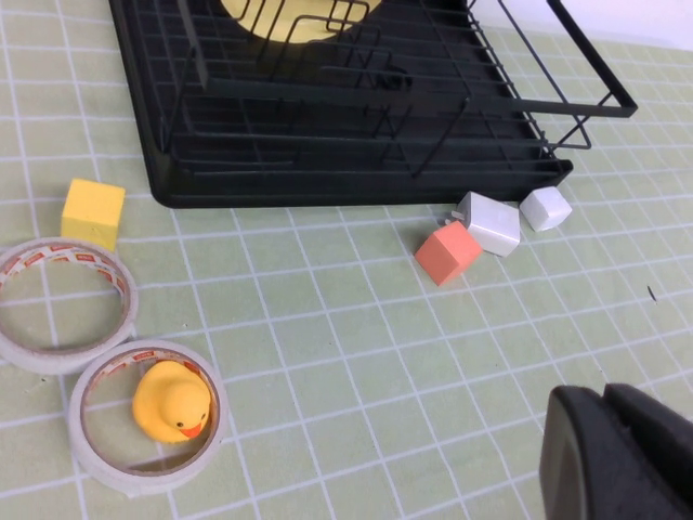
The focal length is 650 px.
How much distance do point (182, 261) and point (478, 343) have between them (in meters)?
0.253

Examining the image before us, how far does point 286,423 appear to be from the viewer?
449mm

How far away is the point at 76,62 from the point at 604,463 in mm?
585

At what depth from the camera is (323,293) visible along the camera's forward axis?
20.60 inches

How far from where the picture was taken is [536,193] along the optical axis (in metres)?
0.659

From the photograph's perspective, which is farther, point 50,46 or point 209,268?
point 50,46

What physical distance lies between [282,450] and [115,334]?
5.21 inches

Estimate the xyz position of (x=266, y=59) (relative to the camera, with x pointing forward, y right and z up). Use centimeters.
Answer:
(64.1, -7.4, 20.5)

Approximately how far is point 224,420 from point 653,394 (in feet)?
1.321

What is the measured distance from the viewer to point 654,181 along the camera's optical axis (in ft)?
2.675

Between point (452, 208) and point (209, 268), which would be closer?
point (209, 268)

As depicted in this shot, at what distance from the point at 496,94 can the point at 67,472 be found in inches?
23.51

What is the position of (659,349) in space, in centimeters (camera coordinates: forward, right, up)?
(63.9, 30.7, -7.8)

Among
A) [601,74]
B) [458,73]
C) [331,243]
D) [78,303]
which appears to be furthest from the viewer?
[458,73]

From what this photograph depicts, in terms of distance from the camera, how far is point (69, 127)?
1.720 ft

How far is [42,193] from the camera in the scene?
48.0cm

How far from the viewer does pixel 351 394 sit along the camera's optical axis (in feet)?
1.576

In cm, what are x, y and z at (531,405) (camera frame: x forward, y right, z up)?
(53.8, 15.4, -11.2)

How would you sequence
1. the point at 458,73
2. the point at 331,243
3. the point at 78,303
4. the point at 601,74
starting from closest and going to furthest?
the point at 78,303 < the point at 331,243 < the point at 601,74 < the point at 458,73

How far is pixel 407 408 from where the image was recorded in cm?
49.1

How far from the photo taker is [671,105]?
0.956 meters

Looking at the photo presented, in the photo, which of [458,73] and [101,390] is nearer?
[101,390]

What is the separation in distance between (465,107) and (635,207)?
348mm
